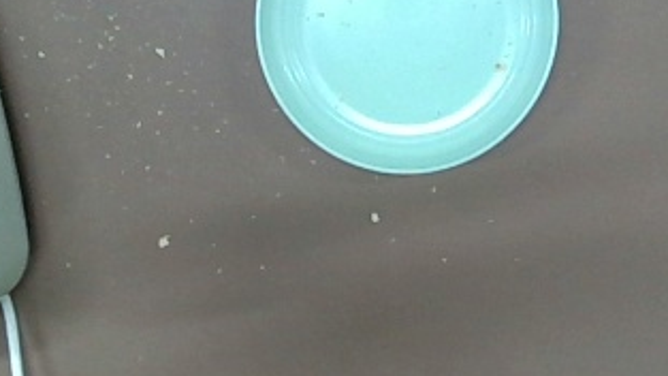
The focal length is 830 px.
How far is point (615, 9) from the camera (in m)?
0.559
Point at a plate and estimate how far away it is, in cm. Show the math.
Location: (408, 1)
Edges: (257, 21), (558, 21)
Apparent size = 558 − 257 = 301 px
True size ≈ 19.8 cm
Depth = focal length × true size / apparent size = 830 × 19.8 / 301 = 54.6 cm
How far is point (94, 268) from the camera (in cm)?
58.8
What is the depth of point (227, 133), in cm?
57.4
